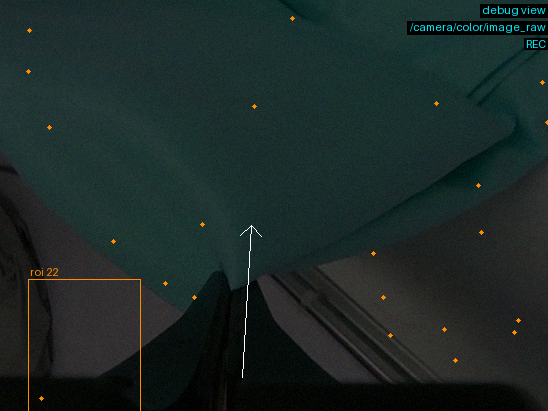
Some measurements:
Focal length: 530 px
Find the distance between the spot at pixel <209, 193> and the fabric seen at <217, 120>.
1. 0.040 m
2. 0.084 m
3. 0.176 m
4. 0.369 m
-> 1. 0.040 m
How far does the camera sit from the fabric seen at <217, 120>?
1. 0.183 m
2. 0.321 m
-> 1. 0.183 m
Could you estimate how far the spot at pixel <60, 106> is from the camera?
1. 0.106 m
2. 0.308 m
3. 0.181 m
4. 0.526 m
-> 3. 0.181 m
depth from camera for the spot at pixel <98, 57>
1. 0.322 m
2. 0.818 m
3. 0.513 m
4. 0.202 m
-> 4. 0.202 m
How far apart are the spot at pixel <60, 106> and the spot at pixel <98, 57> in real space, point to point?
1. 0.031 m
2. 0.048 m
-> 1. 0.031 m
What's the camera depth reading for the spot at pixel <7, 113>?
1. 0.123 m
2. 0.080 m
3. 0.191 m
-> 3. 0.191 m
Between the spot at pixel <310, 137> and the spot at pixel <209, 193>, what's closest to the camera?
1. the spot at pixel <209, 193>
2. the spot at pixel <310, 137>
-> 1. the spot at pixel <209, 193>
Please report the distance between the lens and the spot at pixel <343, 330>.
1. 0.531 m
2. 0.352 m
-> 2. 0.352 m
